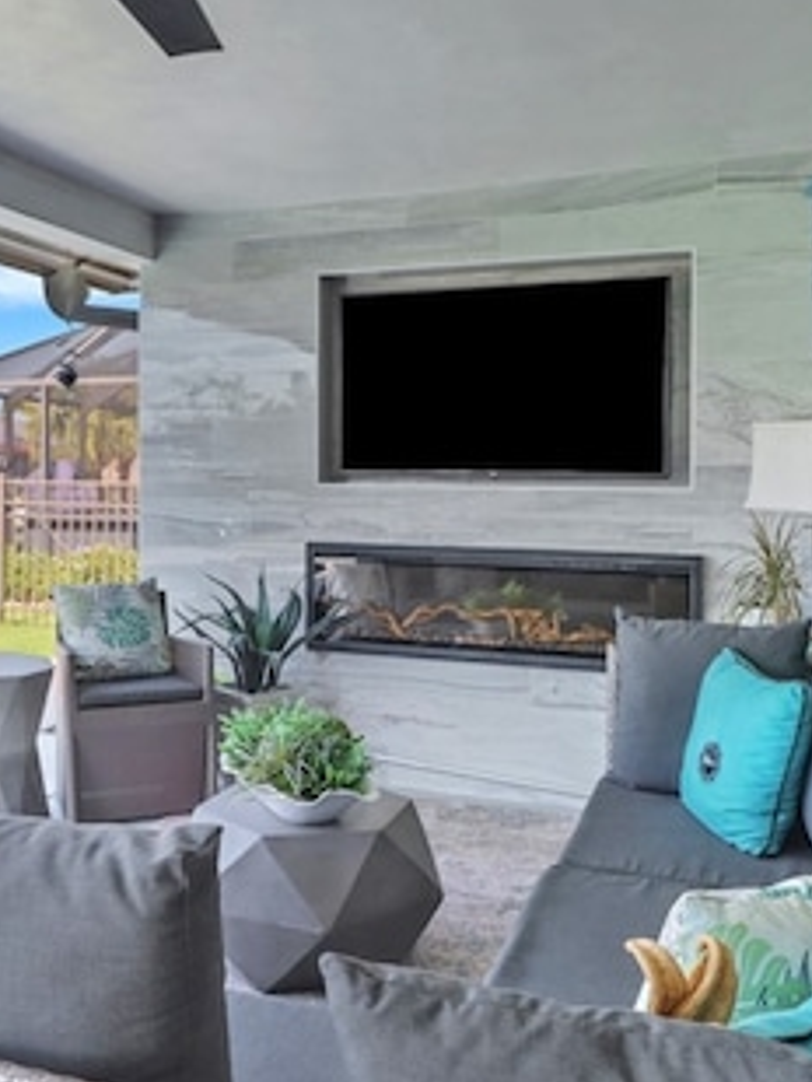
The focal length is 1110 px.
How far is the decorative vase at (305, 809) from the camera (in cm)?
256.2
